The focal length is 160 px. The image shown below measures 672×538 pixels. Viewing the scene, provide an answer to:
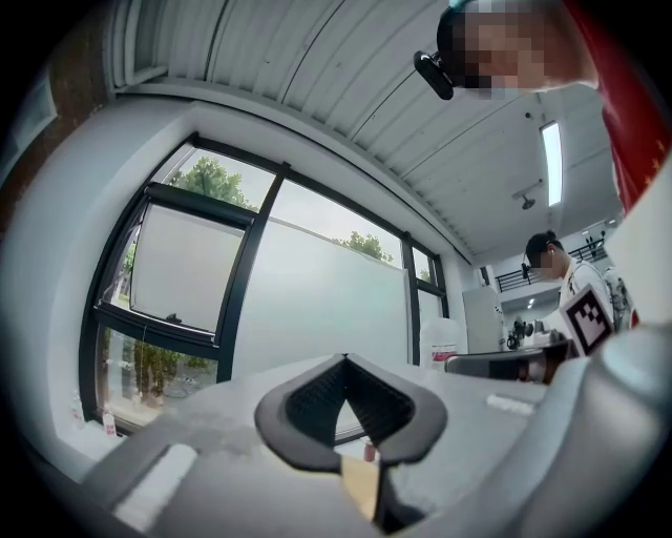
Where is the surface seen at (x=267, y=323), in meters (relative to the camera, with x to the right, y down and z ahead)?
(-0.438, 0.316, 0.894)

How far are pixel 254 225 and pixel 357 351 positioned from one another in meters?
1.172

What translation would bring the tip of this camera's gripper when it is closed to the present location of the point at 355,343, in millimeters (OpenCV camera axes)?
(120, 507, 1062)

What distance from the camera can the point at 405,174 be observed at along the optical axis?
4.845 feet

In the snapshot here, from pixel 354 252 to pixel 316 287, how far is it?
0.512 m

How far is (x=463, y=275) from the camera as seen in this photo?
2.095 meters

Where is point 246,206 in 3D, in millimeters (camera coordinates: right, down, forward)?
(-678, -476, 1016)

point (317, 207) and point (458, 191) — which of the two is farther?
point (458, 191)

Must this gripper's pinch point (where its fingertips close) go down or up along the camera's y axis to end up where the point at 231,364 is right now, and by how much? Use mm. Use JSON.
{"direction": "down", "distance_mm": 416}

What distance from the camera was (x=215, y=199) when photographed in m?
0.823

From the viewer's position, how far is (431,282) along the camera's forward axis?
2.136m

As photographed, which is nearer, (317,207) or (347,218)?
(317,207)

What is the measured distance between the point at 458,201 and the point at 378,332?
73.69 inches

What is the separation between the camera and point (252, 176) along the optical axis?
1.103 meters

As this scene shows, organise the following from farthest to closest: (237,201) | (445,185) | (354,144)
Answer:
1. (445,185)
2. (354,144)
3. (237,201)

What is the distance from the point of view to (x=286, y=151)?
109.6 cm

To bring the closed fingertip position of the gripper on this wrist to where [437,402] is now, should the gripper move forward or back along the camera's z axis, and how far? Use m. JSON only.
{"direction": "back", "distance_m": 0.055}

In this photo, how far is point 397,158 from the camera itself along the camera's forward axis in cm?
132.4

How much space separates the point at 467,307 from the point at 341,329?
69.80 inches

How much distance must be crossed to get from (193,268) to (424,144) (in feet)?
6.776

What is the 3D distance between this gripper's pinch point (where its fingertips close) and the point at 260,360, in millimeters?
966

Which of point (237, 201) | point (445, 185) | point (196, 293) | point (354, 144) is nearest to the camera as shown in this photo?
point (196, 293)

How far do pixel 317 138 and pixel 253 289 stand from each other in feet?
4.132

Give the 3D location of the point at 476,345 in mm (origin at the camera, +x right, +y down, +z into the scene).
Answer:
(1685, 908, 1482)

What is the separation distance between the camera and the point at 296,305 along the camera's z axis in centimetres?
102.4

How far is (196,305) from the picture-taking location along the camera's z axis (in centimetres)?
71.0

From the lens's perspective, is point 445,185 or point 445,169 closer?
point 445,169
